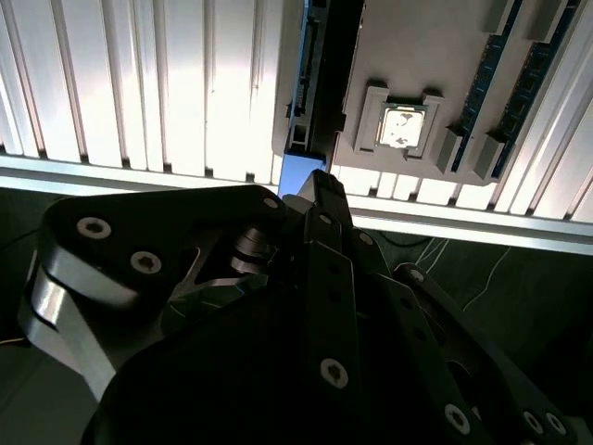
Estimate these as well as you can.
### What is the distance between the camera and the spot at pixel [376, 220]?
37 cm

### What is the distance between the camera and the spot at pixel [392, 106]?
30 cm

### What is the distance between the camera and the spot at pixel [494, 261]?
144 cm

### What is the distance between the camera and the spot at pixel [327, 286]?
9 cm

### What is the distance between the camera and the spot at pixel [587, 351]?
167 cm

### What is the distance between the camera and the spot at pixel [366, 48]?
29 cm

